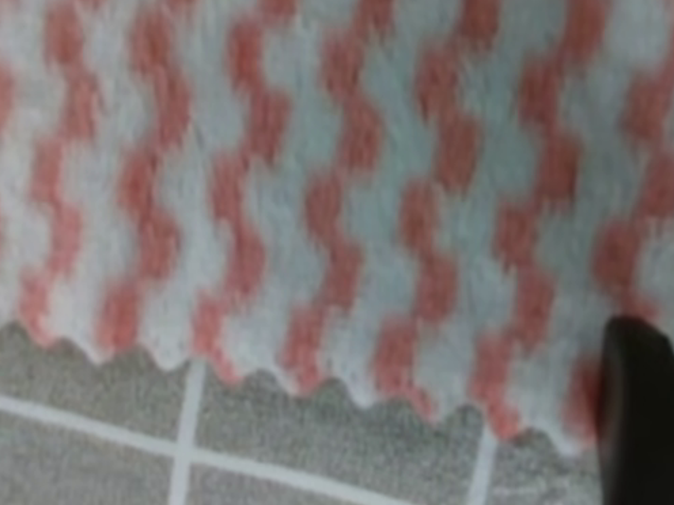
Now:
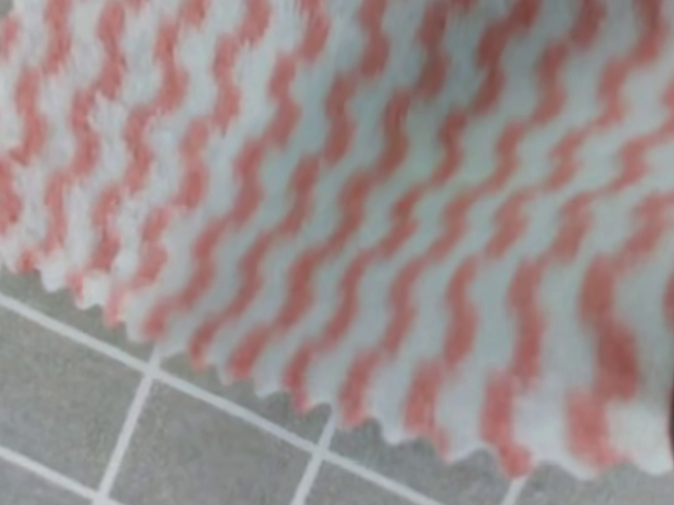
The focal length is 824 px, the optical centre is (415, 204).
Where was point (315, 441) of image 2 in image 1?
[177, 439]
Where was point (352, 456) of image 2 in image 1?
[236, 450]
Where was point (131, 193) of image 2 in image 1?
out of view
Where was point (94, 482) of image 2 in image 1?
out of view
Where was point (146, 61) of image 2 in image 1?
out of view
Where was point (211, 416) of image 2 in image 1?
[22, 431]
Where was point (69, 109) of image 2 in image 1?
out of view
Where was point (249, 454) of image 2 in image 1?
[89, 476]
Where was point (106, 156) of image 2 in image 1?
out of view
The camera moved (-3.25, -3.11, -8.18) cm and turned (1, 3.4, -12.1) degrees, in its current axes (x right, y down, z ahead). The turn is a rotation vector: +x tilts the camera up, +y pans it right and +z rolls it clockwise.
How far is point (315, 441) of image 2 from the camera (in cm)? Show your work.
Match in image 1: (177, 439)
Lens distortion: small
Without the rotation = (177, 439) rotated by (-1, -3.4, 12.1) degrees = (75, 398)
Shift in x = 75 - 315 = -240 px
Pixels from centre = 75 - 415 = -340 px
Depth = (focal length * move right - pixels from centre * move ahead) / shift = (824 * (-3.25) - (-340) * (-8.18)) / (-240) = (-2678 - 2781.2) / (-240) = -5459.2 / (-240) = 22.7 cm
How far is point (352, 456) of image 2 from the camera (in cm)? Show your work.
Match in image 1: (236, 450)
Lens distortion: small
Without the rotation = (236, 450) rotated by (-1, -3.4, 12.1) degrees = (133, 421)
Shift in x = 133 - 352 = -219 px
Pixels from centre = 133 - 415 = -282 px
Depth = (focal length * move right - pixels from centre * move ahead) / shift = (824 * (-3.25) - (-282) * (-8.18)) / (-219) = (-2678 - 2306.76) / (-219) = -4984.76 / (-219) = 22.8 cm
